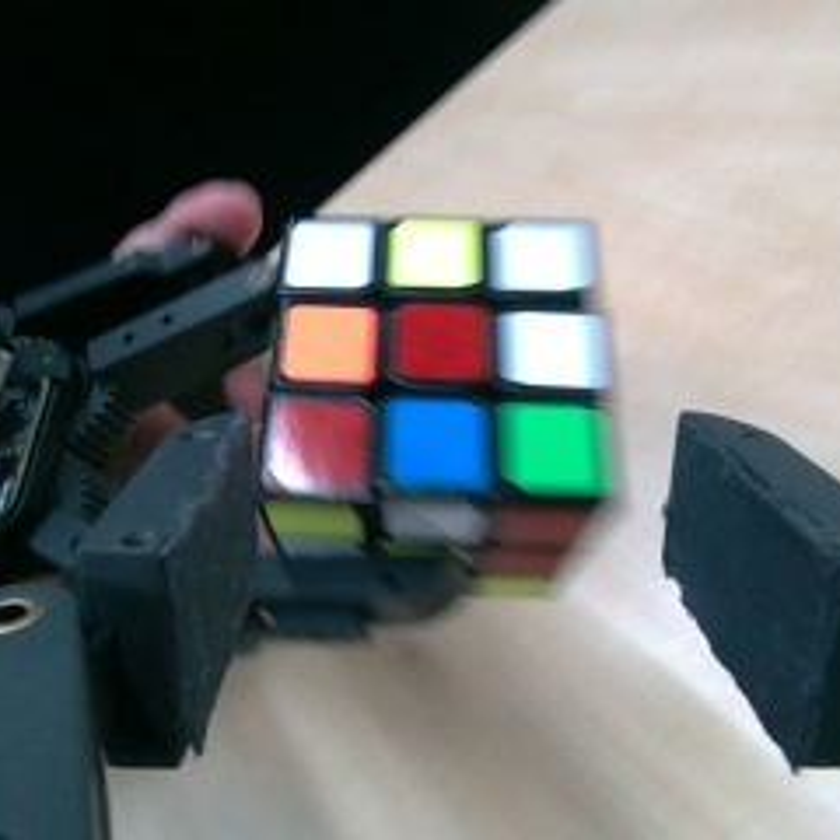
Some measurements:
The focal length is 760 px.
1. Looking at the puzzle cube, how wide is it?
5.5cm or so.
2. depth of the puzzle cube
Roughly 12.4cm from the viewpoint.
